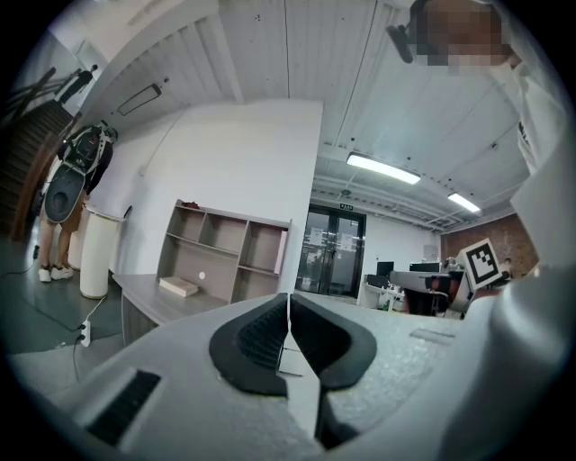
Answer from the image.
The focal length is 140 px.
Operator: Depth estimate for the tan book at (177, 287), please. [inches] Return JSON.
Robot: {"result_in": 26.2}
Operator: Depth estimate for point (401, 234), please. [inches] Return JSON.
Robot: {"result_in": 135.5}
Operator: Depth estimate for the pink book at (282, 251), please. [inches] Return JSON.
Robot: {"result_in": 28.8}
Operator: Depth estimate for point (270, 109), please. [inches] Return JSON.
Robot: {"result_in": 48.0}
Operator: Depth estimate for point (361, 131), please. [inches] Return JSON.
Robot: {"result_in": 59.6}
